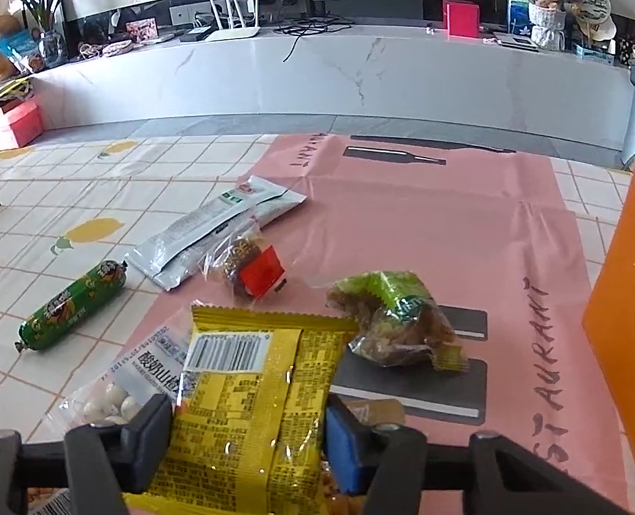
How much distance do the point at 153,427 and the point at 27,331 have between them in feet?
0.649

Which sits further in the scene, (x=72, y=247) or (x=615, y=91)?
(x=615, y=91)

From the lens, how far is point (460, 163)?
42.0 centimetres

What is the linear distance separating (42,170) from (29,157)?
0.074 metres

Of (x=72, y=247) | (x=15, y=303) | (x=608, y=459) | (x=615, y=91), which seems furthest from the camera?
(x=615, y=91)

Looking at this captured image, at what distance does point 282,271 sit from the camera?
280 mm

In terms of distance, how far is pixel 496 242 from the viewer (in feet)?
1.053

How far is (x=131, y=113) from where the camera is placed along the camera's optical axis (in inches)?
69.33

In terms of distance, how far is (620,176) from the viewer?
40.4 cm

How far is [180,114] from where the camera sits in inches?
68.33

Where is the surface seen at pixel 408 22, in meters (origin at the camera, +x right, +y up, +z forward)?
(0.382, 0.916, 1.613)

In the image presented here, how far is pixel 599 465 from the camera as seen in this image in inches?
7.09

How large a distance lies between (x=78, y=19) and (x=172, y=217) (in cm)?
206.4

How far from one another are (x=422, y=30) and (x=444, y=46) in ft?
0.640

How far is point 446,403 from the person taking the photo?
0.220 m

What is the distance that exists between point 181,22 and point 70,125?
2.294ft

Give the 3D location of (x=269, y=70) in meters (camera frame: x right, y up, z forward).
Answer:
(-0.154, 0.681, 1.567)

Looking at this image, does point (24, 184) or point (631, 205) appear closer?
point (631, 205)

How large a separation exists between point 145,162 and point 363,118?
1.259 meters

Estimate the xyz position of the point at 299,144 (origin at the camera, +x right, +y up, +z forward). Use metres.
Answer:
(-0.017, 0.117, 0.471)

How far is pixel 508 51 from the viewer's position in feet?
4.458

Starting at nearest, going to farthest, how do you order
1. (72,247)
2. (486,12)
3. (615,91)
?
1. (72,247)
2. (615,91)
3. (486,12)

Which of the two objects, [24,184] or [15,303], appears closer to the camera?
[15,303]
